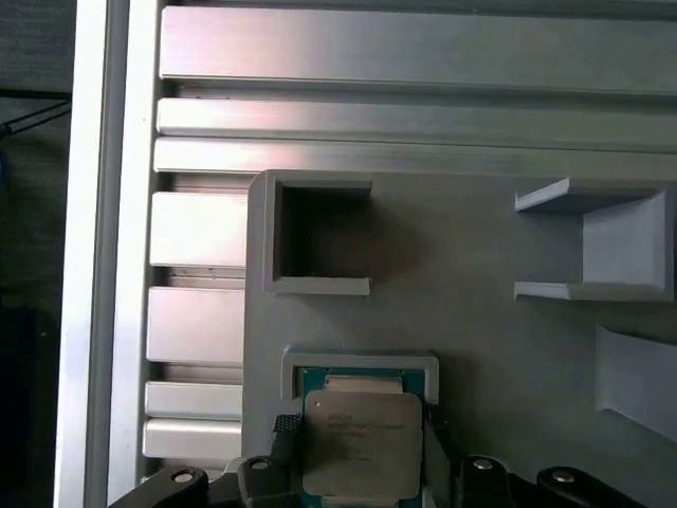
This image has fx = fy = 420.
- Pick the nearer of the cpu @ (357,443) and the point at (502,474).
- The point at (502,474)
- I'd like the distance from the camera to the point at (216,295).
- 17.5 centimeters
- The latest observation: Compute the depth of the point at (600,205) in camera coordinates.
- 14.8 centimeters
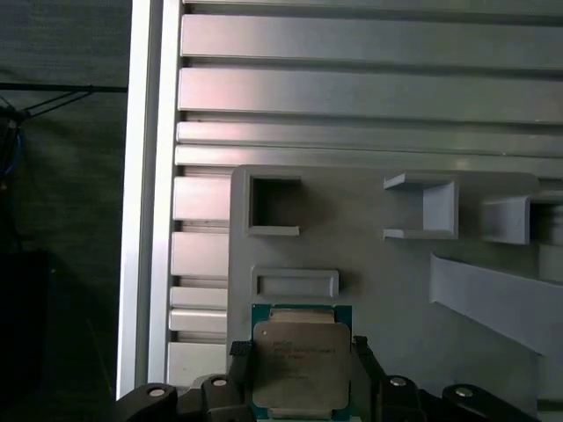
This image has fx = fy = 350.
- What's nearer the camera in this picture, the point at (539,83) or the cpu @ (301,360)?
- The cpu @ (301,360)
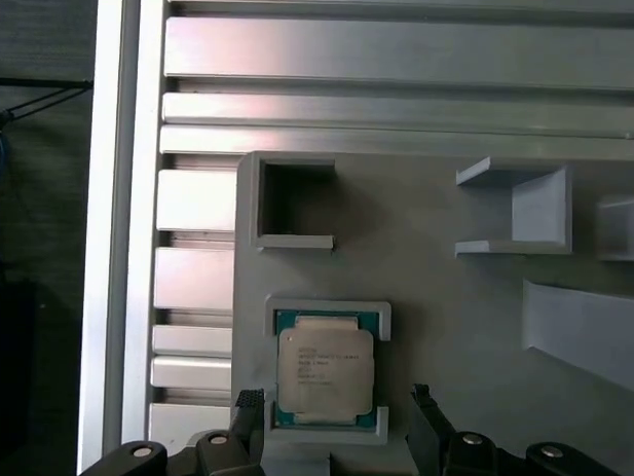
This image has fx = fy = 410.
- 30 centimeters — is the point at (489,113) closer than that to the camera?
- Yes
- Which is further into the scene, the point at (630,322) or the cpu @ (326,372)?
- The cpu @ (326,372)
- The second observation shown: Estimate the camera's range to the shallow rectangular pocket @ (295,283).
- 23.3 centimeters
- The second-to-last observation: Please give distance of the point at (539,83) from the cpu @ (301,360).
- 25.9 centimeters
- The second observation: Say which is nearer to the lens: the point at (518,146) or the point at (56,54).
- The point at (518,146)
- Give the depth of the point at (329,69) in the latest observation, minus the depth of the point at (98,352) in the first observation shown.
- 3.1 centimeters
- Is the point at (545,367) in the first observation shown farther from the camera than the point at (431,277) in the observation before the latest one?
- No
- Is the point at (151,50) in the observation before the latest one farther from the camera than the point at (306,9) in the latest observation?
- Yes
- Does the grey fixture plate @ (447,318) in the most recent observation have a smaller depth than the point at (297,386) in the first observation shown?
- No
